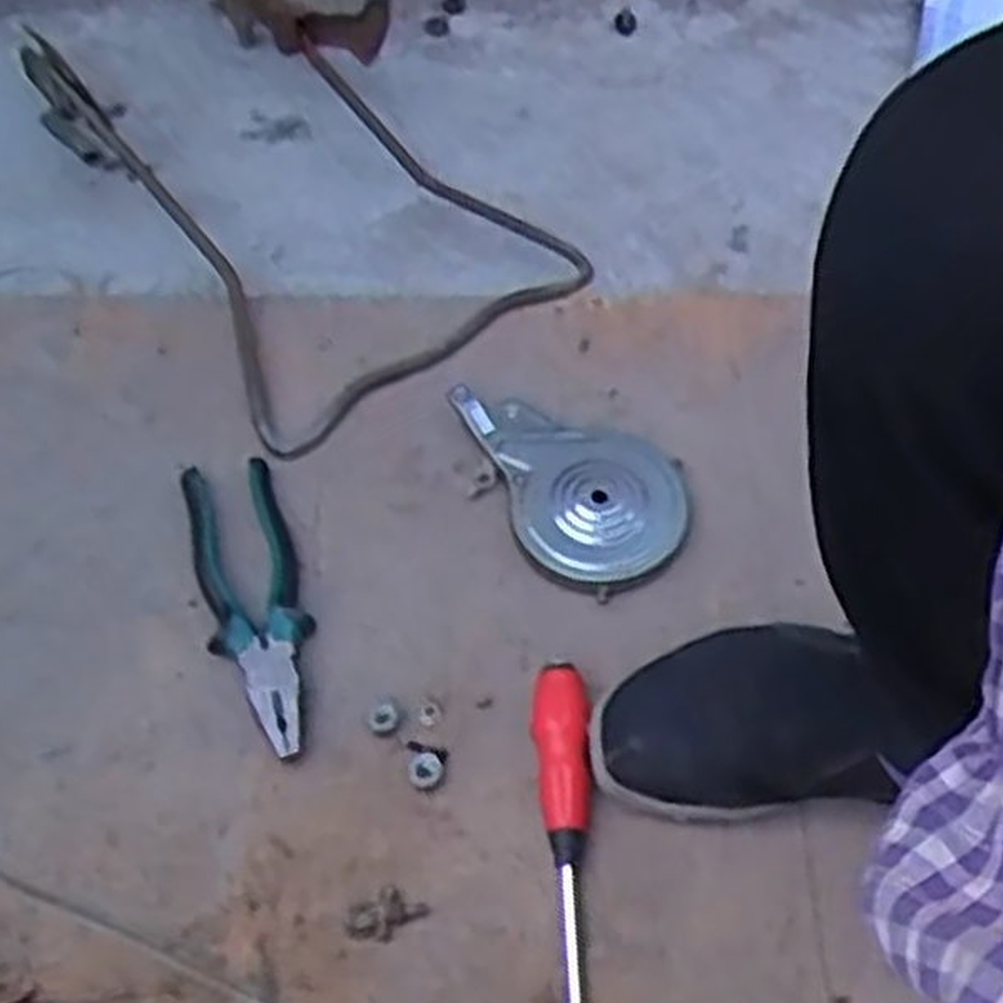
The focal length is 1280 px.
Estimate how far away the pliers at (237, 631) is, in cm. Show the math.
Opposite edges: (248, 462), (302, 753)
Real span across the view ≈ 17.2 cm
Span in pixels = √((302 − 248)² + (753 − 462)²) = 296 px
Distance = focal length × real span / span in pixels = 1280 × 17.2 / 296 = 74.4 cm
